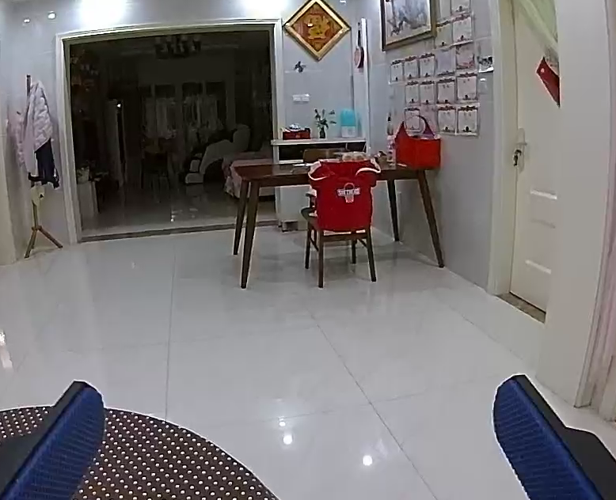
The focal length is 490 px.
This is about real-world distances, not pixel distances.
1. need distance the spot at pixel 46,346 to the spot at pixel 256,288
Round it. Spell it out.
One hundred forty-one centimetres.
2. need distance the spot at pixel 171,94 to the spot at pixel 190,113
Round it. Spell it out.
Thirty-two centimetres.
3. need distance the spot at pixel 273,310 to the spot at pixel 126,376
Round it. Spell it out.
One hundred one centimetres.
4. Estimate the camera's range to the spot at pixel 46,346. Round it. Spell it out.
Two hundred thirty-four centimetres.
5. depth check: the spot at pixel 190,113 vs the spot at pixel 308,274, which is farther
The spot at pixel 190,113.
